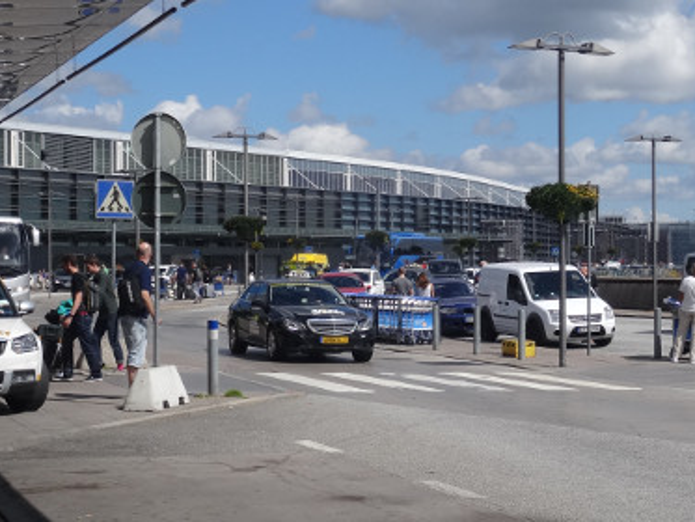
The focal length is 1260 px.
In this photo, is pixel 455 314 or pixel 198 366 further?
pixel 455 314

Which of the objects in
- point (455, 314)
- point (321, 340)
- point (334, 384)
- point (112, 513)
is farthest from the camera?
point (455, 314)

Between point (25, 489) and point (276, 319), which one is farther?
point (276, 319)

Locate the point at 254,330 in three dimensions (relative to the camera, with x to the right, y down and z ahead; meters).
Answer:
(-1.72, 1.29, 23.35)

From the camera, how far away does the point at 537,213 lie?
77.5 feet

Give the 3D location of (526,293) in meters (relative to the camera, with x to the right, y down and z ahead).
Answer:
(3.84, 0.70, 27.04)

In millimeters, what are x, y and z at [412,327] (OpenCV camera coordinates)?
(1409, 1428, 27255)

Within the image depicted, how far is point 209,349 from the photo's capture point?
49.2ft

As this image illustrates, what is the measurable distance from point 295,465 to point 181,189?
5.14 metres

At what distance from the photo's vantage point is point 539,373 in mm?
20430

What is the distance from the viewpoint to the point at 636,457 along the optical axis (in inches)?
430

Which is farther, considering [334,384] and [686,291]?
[686,291]

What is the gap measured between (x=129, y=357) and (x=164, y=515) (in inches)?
305

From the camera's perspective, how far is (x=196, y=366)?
21977 mm

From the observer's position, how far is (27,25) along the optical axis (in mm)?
15262

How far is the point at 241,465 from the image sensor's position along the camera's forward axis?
10.3 metres

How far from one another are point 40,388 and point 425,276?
16.3 metres

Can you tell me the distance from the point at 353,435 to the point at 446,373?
26.8 ft

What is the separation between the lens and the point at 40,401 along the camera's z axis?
1393 cm

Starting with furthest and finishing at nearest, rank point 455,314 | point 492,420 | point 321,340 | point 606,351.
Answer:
point 455,314, point 606,351, point 321,340, point 492,420

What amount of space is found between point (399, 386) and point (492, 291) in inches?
425

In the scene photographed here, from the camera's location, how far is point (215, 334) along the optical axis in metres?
14.7

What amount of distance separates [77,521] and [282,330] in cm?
1400
